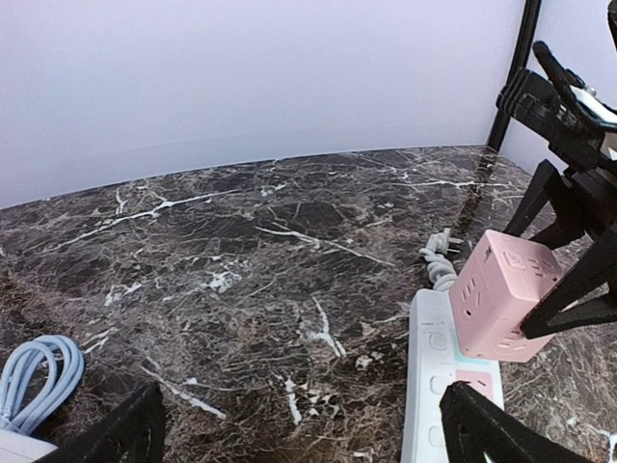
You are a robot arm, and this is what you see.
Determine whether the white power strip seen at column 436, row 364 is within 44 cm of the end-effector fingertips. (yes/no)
Yes
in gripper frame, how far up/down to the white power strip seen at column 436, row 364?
10.2 cm down
